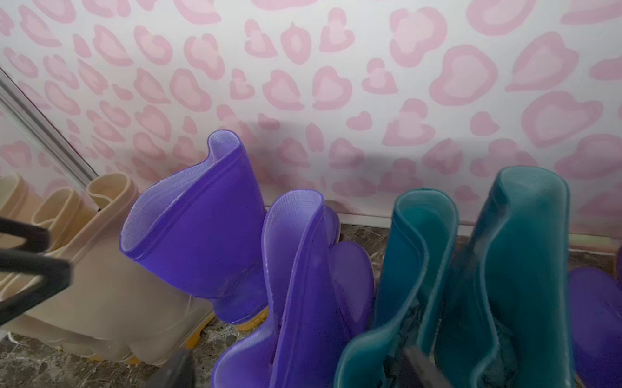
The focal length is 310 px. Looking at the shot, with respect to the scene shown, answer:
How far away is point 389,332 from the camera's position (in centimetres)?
19.0

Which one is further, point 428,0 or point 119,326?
point 119,326

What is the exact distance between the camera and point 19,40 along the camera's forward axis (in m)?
0.49

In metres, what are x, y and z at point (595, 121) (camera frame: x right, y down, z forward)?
(0.324, -0.078, 0.375)

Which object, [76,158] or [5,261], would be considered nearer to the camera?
[5,261]

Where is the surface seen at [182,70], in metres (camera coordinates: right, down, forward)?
(-0.197, -0.175, 0.460)

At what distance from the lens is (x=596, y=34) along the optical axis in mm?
314

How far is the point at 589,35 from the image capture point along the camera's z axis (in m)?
0.32

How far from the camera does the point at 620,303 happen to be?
1.231ft

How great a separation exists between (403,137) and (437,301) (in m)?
0.29

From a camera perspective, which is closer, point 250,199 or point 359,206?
point 250,199

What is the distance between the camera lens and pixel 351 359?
0.18 m

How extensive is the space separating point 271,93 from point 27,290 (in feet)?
1.18

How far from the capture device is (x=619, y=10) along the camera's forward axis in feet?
0.97

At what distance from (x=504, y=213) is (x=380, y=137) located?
25.9 centimetres

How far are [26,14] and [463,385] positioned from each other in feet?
2.25

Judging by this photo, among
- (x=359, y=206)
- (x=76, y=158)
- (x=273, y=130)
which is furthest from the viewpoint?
(x=76, y=158)

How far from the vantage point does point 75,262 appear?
283 mm

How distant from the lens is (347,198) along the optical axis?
0.58m

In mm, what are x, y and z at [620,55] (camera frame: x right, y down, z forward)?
(303, -128, 322)

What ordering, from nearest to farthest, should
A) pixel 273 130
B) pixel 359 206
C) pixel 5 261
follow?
pixel 5 261, pixel 273 130, pixel 359 206

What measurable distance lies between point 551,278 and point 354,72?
29.4cm

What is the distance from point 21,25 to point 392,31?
1.875 feet
